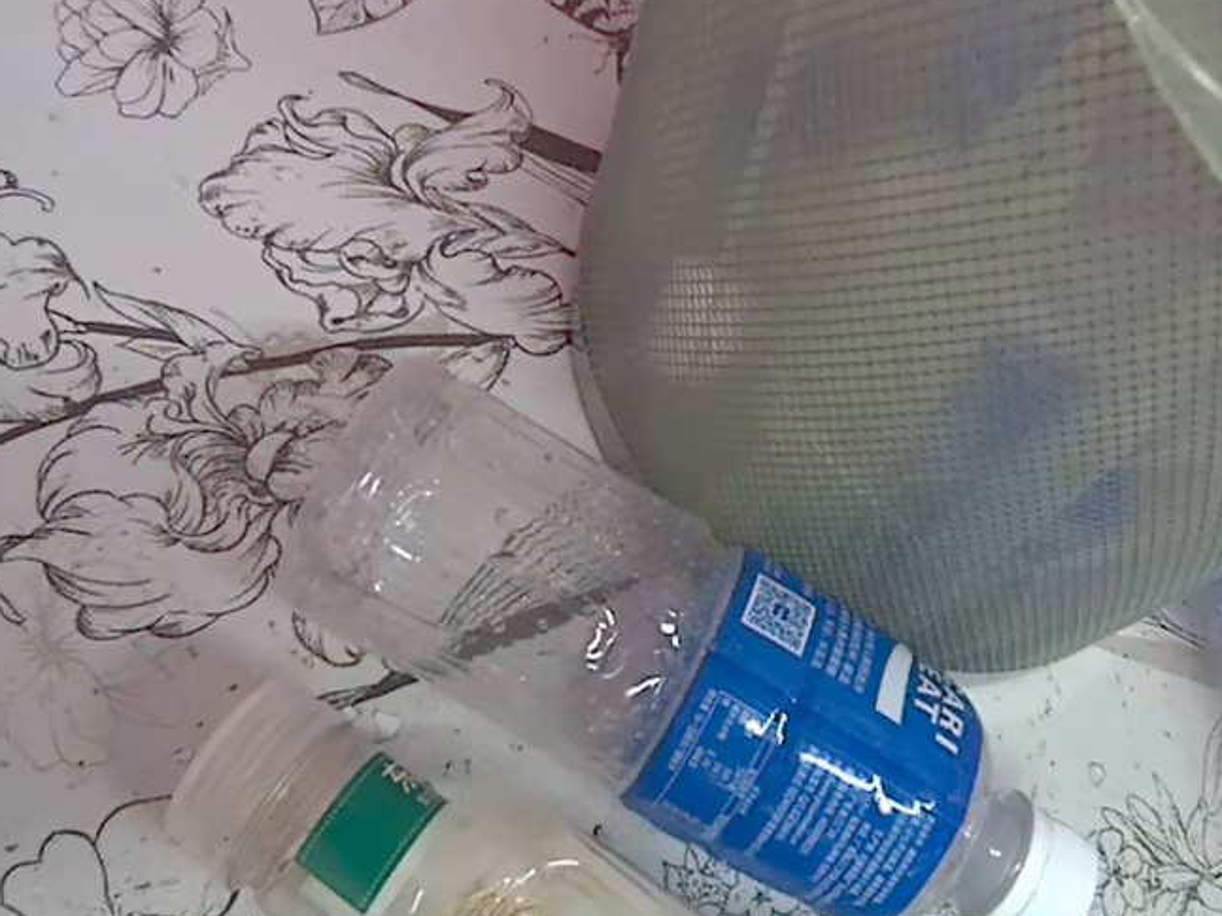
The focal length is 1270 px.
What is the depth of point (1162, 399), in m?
0.231
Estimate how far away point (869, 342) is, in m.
0.257
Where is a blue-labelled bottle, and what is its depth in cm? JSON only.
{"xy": [478, 556], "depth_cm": 34.2}
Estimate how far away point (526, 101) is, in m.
0.428
